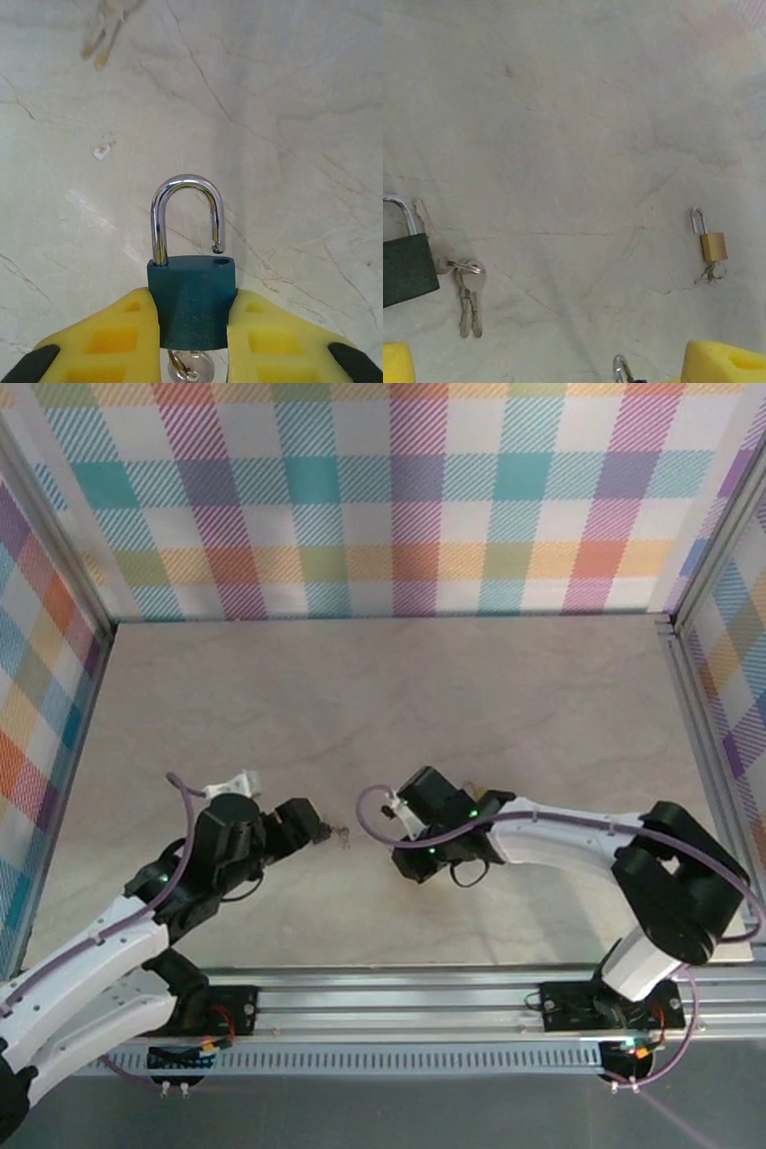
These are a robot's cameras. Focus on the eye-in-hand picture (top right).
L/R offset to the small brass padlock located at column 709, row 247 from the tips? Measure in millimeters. Maybe 142 millimeters to the right.
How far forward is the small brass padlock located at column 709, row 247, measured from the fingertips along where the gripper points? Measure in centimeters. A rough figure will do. That'd be 25 centimeters.
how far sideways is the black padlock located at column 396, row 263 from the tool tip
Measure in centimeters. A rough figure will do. 7 centimeters to the left, approximately.
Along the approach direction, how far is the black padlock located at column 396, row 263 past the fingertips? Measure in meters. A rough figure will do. That'd be 0.10 meters.
